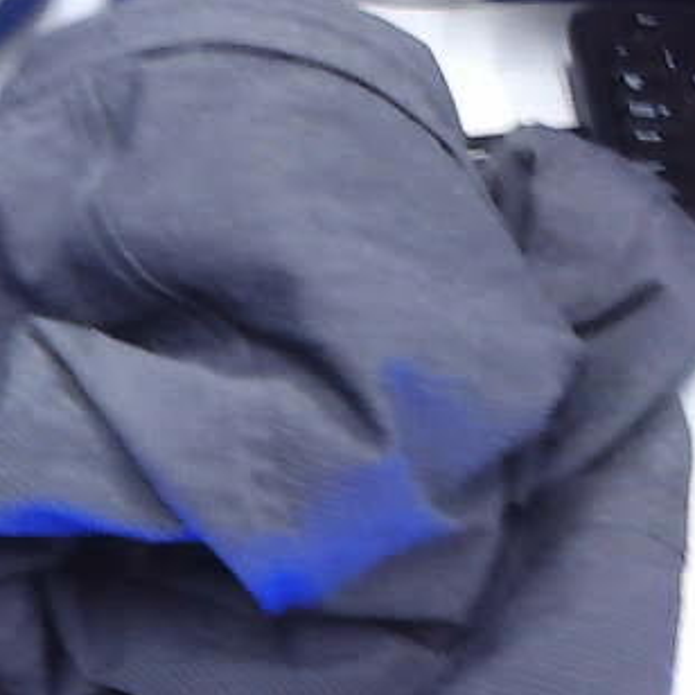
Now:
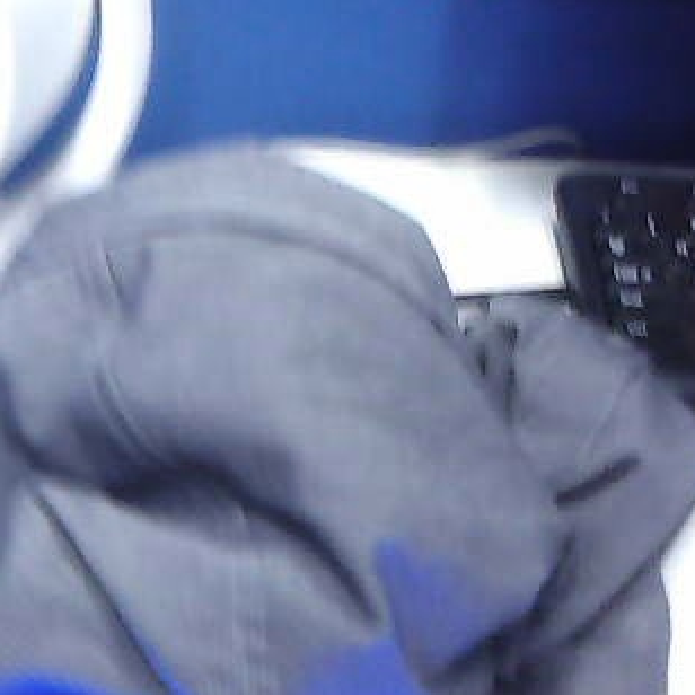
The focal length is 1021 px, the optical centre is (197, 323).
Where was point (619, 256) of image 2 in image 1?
[636, 91]
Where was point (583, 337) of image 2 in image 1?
[603, 164]
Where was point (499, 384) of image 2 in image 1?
[515, 211]
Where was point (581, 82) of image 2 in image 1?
out of view
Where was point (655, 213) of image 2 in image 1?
[672, 48]
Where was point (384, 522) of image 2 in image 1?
[393, 341]
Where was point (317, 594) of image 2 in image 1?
[324, 416]
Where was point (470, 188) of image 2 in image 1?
[479, 29]
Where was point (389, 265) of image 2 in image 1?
[395, 84]
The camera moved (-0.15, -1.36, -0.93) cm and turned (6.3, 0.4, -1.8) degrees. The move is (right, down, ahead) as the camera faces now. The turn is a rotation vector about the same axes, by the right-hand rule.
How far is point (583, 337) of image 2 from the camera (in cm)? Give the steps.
Same point in image 1: (603, 164)
Lens distortion: small
Corrected for the turn = (603, 164) rotated by (-6.3, -0.4, 1.8) degrees = (594, 290)
Shift in y = 290 - 337 = -47 px
Pixels from centre = 290 - 323 = -33 px
Depth = (focal length × move down - pixels from centre × move ahead) / shift = (1021 × (-1.36) - (-33) × (-0.93)) / (-47) = (-1388.56 - 30.69) / (-47) = -1419.25 / (-47) = 30.2 cm
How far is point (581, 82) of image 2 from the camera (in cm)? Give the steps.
Same point in image 1: out of view, so can't triangulate
Estimated depth ≈ 56.2 cm
